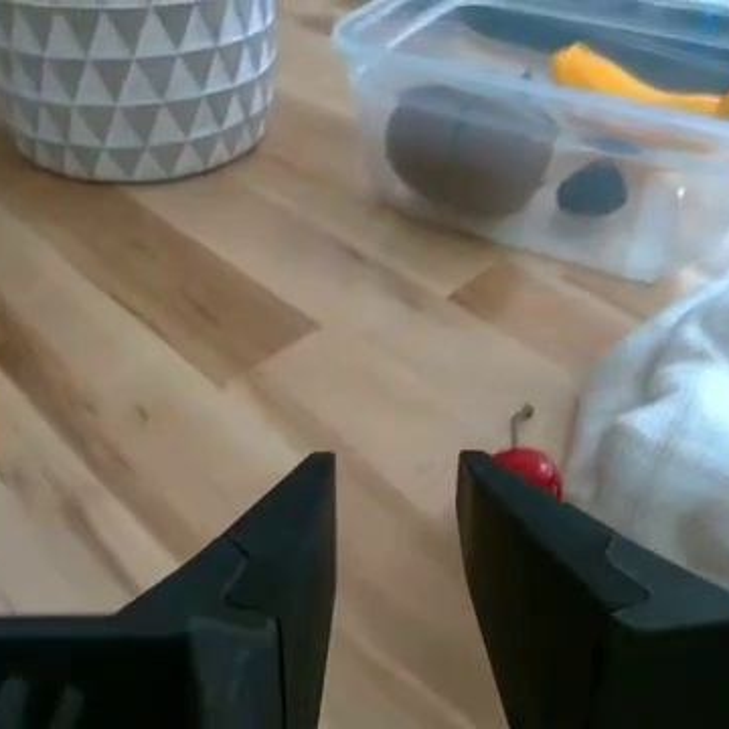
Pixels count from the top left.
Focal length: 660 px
I need the width of the brown ball at column 470, row 148. In m, please. Just the number. Answer: 0.06
In this picture, how far from the camera is the brown ball at column 470, row 148, in m? Just the number. Answer: 0.24
